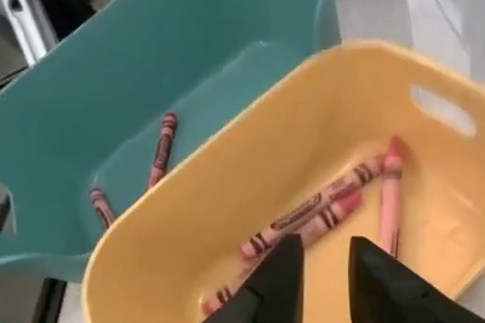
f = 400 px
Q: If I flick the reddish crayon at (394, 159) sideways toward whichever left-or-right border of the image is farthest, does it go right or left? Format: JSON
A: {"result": "left"}
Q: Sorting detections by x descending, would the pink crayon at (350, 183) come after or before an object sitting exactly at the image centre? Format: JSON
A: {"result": "before"}
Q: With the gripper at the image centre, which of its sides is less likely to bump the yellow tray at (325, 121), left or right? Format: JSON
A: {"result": "left"}
